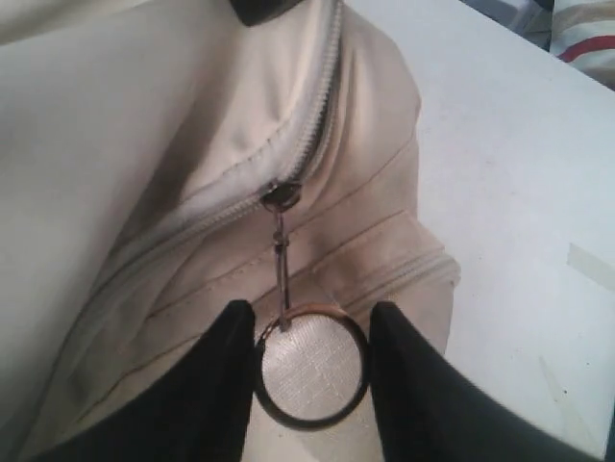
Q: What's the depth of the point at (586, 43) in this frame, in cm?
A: ~69.2 cm
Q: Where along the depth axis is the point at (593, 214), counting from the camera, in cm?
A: ~35.8 cm
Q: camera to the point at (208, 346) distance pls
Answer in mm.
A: ~89 mm
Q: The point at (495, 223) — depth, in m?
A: ~0.334 m
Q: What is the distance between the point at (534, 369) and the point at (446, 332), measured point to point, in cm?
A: ~5.7 cm
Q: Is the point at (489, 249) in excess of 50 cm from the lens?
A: No
